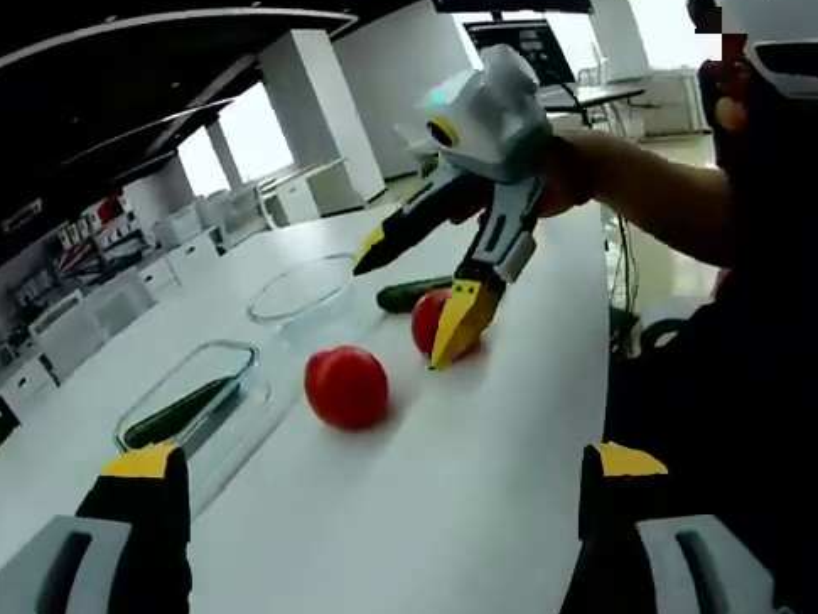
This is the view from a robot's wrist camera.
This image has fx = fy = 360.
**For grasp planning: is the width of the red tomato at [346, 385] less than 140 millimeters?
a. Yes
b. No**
a.

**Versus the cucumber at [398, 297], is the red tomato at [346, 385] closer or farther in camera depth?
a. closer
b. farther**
a.

